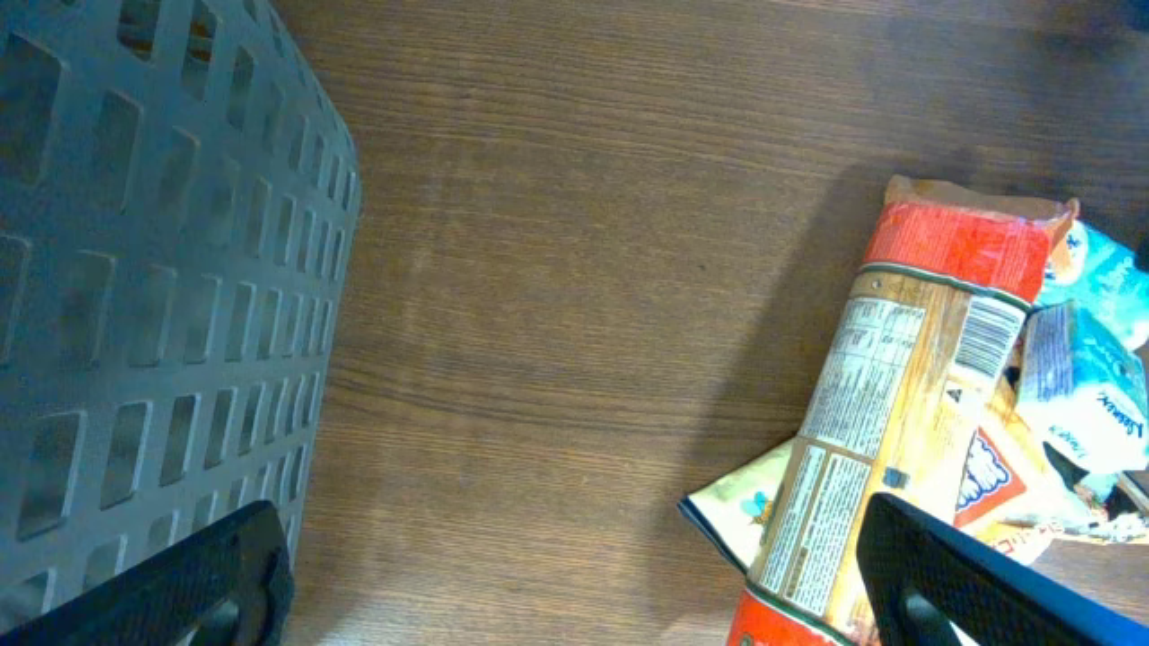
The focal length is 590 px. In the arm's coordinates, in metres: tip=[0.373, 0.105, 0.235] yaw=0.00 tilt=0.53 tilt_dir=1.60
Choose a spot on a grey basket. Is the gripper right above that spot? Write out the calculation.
Grey basket: pixel (182, 178)
Going straight down, the gripper lands at: (580, 413)
Error right in the picture ≈ -0.114 m
Error up in the picture ≈ 0.079 m
Picture right, in the arm's axes = (cos(yaw), sin(yaw)) = (cos(0.00), sin(0.00)) = (1.000, 0.000)
Picture up, in the arm's axes = (-sin(yaw), cos(yaw)) = (0.000, 1.000)
Move = error right · picture right + error up · picture up = -0.114 · (1.000, 0.000) + 0.079 · (0.000, 1.000) = (-0.114, 0.079) m
New position = tip + move = (0.373, 0.105) + (-0.114, 0.079) = (0.259, 0.184) m
Length of the move = √((-0.114)² + 0.079²) = 0.139 m
Lined up (within 0.02 m)? 0.139 ≥ 0.02, so no
